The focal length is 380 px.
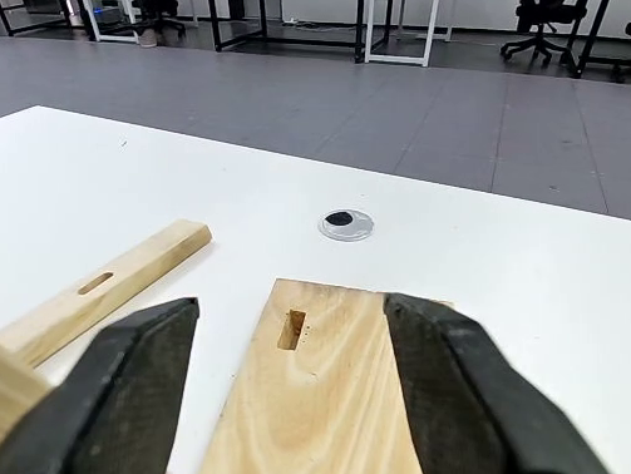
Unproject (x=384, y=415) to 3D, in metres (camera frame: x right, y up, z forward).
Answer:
(0.035, -0.090, 0.186)

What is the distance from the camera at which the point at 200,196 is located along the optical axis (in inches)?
16.75

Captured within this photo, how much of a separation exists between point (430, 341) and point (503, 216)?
345 mm

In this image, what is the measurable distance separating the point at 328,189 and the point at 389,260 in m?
0.12

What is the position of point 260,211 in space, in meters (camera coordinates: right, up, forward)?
(-0.058, 0.026, 0.399)

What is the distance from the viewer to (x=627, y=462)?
202 mm

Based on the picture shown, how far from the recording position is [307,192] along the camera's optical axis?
423 millimetres

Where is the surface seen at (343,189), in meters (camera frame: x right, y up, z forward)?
(0.030, 0.051, 0.423)

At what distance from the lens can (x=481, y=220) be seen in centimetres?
37.3

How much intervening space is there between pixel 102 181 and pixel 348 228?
30.4cm

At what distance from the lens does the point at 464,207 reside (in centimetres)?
38.7

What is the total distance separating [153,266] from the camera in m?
0.31

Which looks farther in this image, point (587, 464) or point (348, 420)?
point (348, 420)

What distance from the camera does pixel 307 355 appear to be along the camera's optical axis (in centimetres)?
21.6

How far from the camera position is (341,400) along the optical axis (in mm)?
194

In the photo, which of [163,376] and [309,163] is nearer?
[163,376]

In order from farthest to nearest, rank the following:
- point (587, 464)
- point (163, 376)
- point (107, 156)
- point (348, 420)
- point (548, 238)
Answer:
1. point (107, 156)
2. point (548, 238)
3. point (348, 420)
4. point (163, 376)
5. point (587, 464)

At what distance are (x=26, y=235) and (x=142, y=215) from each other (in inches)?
4.31

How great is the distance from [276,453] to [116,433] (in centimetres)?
14.0

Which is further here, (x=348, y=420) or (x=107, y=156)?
(x=107, y=156)

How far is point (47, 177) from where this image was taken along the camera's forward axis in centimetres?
46.5

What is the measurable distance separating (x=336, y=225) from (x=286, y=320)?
0.509 ft

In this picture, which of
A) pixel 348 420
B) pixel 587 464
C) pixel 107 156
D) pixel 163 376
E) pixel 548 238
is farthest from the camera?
pixel 107 156
